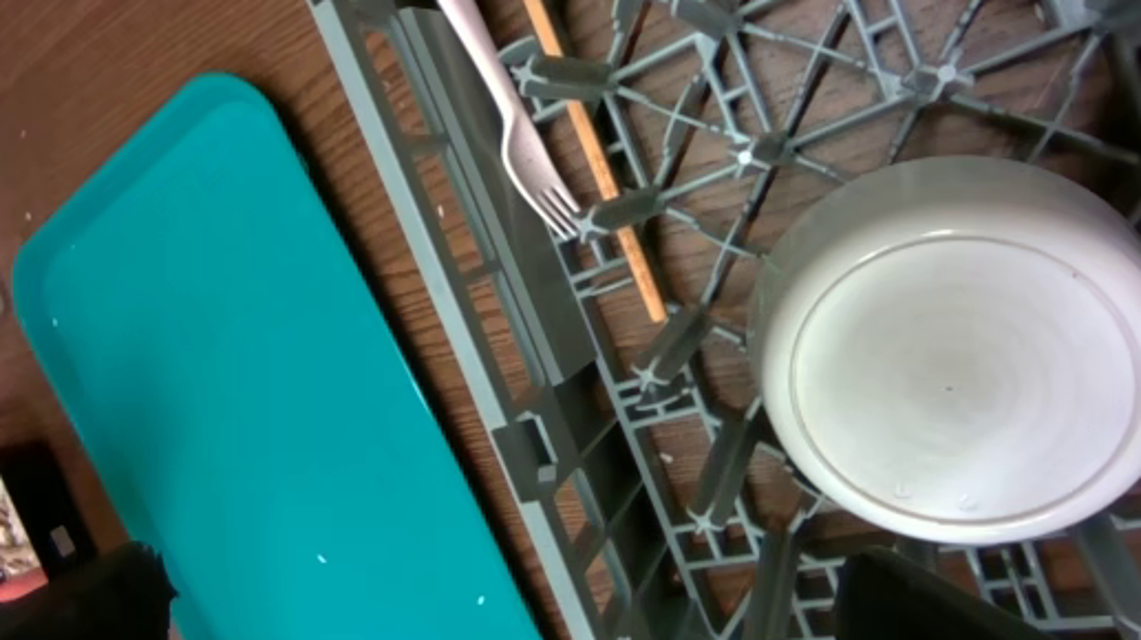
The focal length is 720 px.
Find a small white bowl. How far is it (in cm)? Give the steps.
Location: (965, 343)
Edge pixels: (918, 162), (1012, 539)
Span in pixels = sqrt((1012 - 918)^2 + (539 - 162)^2) = 389 px
True span: about 10.8 cm
Depth = focal length * true span / span in pixels = 720 * 10.8 / 389 = 20.0 cm
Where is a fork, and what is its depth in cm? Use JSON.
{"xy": [530, 166], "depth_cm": 30.4}
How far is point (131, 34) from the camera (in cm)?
42.6
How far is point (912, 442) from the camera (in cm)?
19.8
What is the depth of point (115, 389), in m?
0.511
